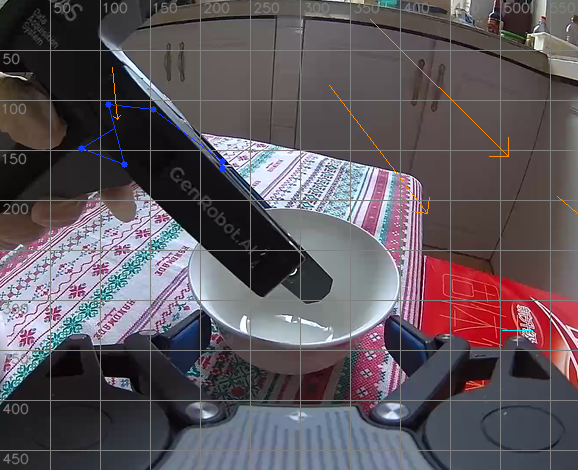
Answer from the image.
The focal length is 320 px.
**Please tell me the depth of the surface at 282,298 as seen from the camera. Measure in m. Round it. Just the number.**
0.19

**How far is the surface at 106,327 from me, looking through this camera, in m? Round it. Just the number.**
0.18

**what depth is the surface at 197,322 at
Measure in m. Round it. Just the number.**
0.12

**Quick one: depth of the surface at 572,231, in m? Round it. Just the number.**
0.51

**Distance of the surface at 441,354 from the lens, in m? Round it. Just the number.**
0.08

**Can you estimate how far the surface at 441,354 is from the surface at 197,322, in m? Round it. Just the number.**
0.09

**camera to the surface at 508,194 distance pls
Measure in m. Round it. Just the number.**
0.86

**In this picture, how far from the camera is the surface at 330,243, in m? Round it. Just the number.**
0.19

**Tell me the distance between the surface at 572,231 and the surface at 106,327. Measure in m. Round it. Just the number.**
0.82

